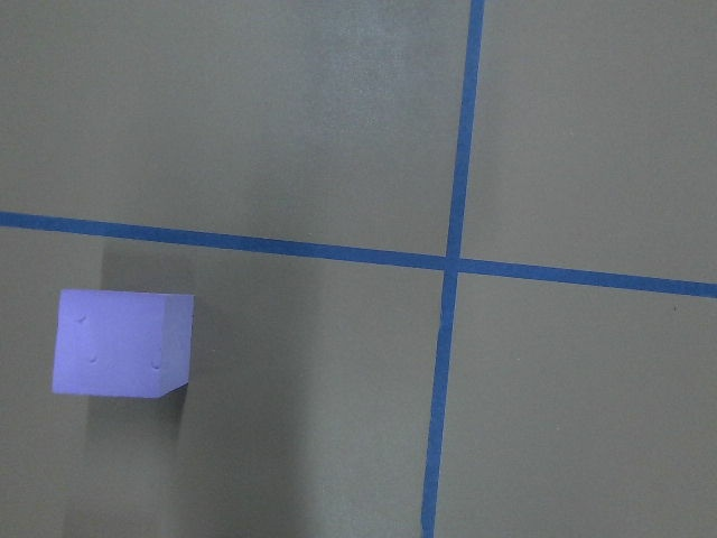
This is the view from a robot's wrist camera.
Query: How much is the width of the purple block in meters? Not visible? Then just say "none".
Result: It's about 0.080m across.
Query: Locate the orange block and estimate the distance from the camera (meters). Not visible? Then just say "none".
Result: none
